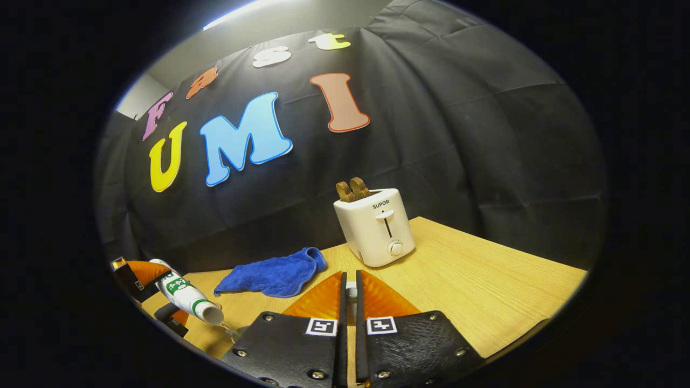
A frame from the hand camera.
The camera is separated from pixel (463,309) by 13.5 centimetres.
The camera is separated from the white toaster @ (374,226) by 31.9 centimetres.
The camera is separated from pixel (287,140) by 53.7 centimetres.
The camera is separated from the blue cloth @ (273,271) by 39.8 centimetres.
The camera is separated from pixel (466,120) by 40.7 centimetres.
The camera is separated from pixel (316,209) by 56.7 centimetres.
